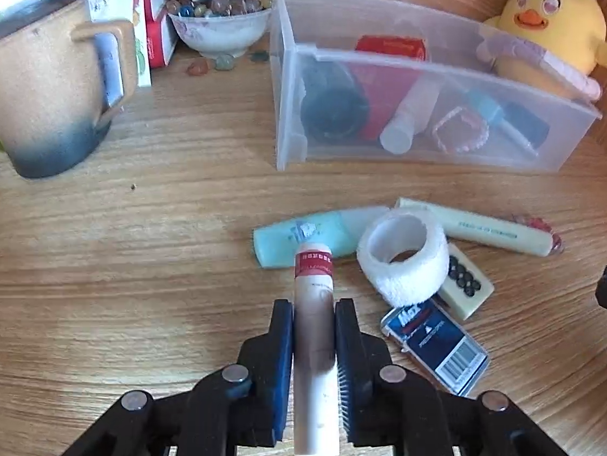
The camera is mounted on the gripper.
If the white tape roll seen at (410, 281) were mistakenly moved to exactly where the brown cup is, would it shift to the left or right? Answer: Left
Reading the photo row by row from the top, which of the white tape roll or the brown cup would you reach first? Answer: The brown cup
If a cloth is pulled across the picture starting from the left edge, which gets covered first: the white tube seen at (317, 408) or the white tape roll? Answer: The white tube
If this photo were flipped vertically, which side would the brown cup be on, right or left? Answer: Left
